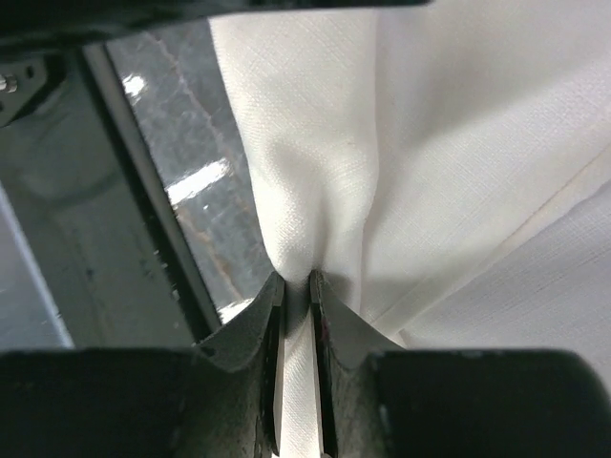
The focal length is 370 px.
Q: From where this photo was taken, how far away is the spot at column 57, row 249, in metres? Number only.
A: 0.239
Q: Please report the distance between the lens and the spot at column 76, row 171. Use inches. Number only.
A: 8.4
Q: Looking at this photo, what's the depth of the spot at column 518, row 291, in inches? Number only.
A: 4.8
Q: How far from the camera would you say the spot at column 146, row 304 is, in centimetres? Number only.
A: 21.4
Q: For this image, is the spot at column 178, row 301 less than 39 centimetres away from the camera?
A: Yes
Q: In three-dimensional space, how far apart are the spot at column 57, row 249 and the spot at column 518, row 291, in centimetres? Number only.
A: 25.8
